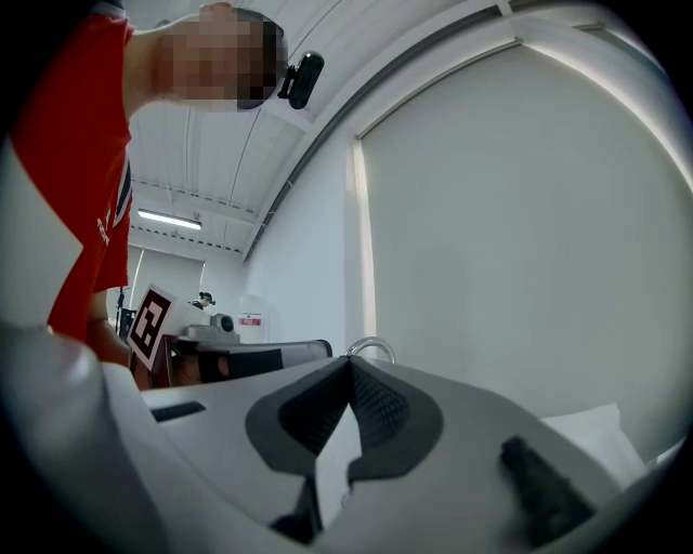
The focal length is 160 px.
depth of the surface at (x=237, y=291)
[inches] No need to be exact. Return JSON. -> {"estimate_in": 133}
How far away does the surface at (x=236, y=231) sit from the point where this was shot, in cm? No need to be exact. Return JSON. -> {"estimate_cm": 279}
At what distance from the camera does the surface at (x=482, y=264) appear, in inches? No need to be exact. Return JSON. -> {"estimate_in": 17}
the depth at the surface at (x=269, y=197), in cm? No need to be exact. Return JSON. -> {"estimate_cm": 186}
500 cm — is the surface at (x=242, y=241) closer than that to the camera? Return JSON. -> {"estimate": true}
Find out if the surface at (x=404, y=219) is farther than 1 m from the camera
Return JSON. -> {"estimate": false}
